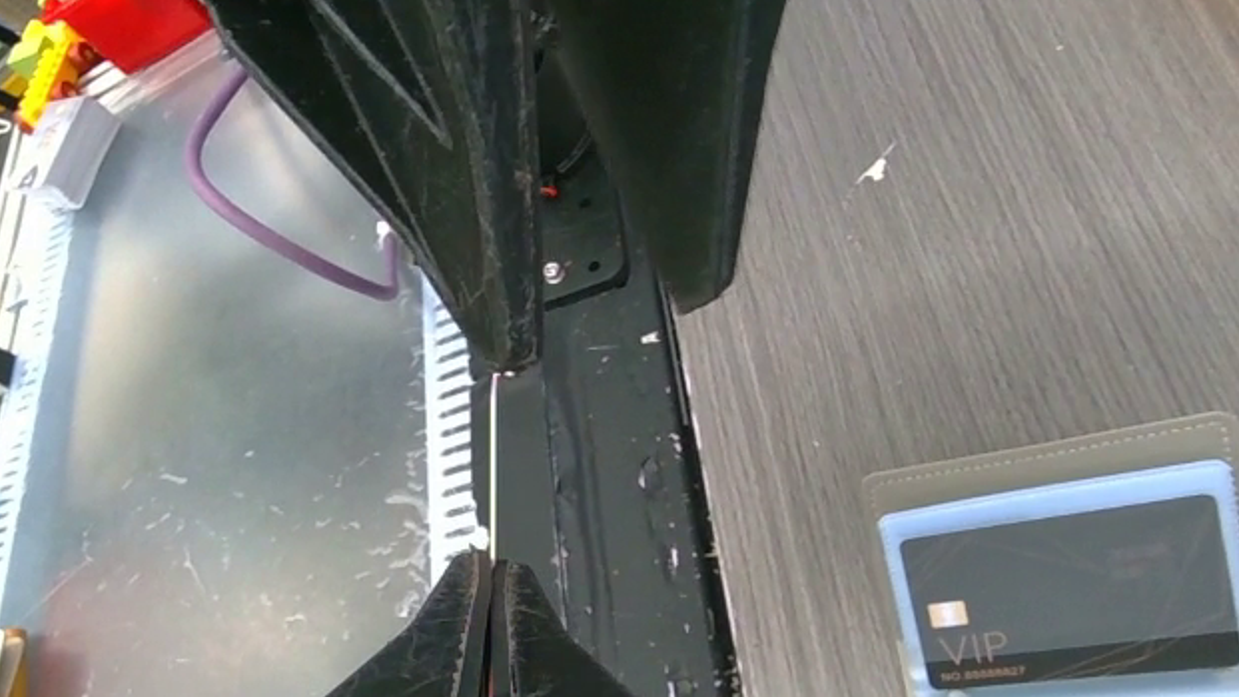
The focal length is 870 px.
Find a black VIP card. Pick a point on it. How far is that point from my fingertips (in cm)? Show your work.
Where the fingertips would meet: at (487, 574), depth ≈ 14.9 cm
Black VIP card: at (1080, 594), depth ≈ 26.5 cm
Ahead = object depth - fingertip depth = 26.5 - 14.9 = 11.6 cm
Right of the fingertips ≈ 18.1 cm
Down from the fingertips ≈ 2.0 cm
Straight-line distance = √(ahead² + right² + down²) = √(11.6² + 18.1² + 2.0²) = 21.6 cm
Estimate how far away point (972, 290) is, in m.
0.337
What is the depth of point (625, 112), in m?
0.149
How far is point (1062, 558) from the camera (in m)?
0.265
